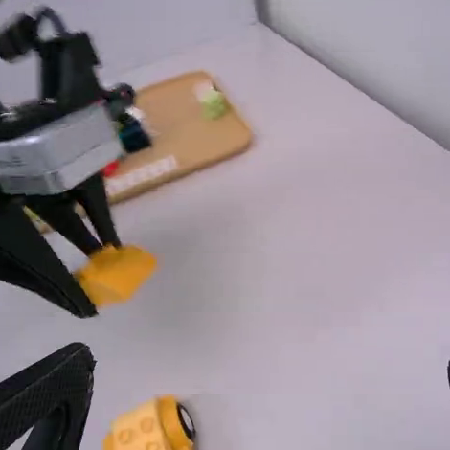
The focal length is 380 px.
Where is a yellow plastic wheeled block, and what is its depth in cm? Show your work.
Position in the image: (113, 275)
Edge pixels: (90, 298), (138, 248)
Apparent size = sqrt((138 - 90)^2 + (298 - 248)^2) = 69 px
Actual size: about 3.9 cm
Depth = focal length * actual size / apparent size = 380 * 3.9 / 69 = 21.5 cm
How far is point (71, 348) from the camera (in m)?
0.087
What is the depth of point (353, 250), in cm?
37.6
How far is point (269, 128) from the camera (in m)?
0.540
